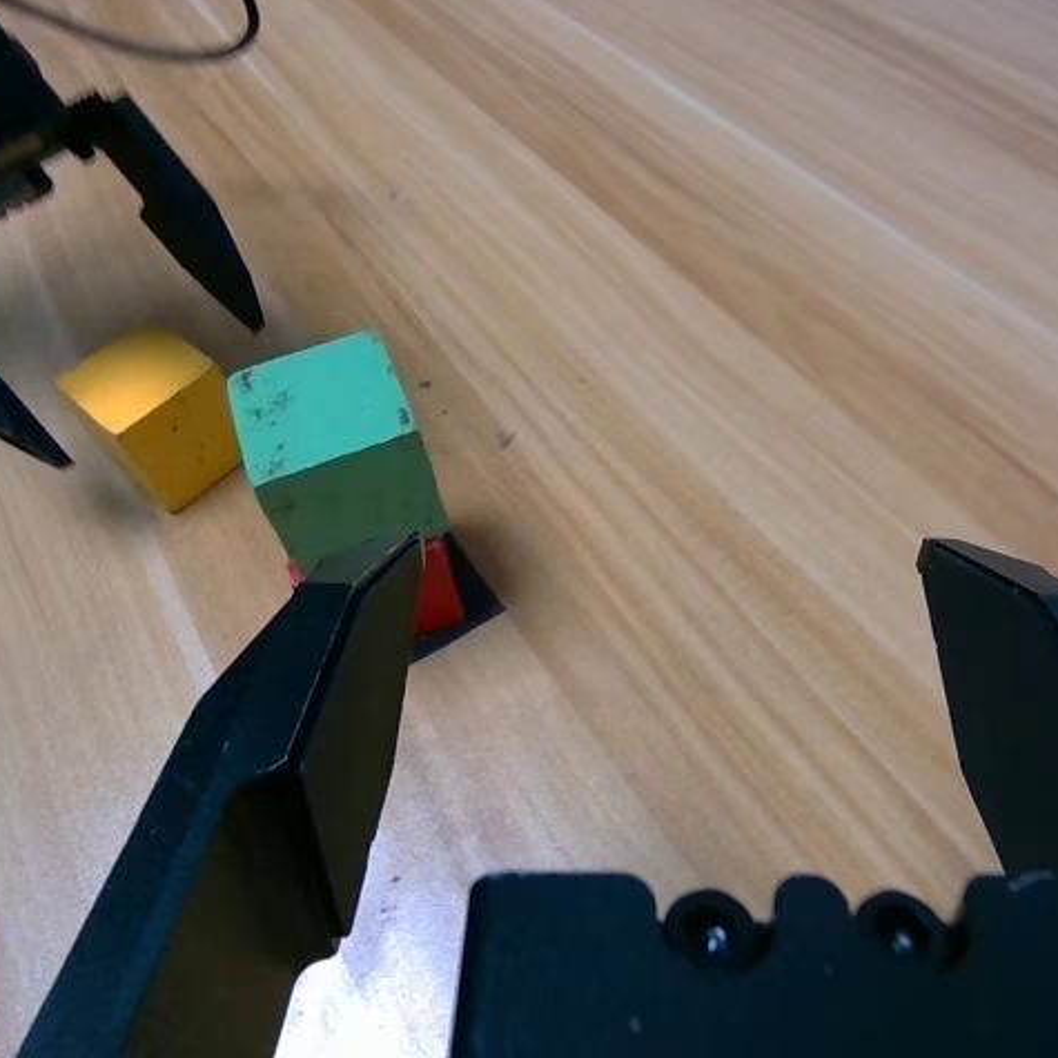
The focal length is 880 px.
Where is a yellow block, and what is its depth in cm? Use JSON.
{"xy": [152, 395], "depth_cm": 27.5}
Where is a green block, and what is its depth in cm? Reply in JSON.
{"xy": [330, 439], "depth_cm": 20.5}
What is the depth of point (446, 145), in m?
0.423
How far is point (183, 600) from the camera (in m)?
0.273
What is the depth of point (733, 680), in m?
0.247
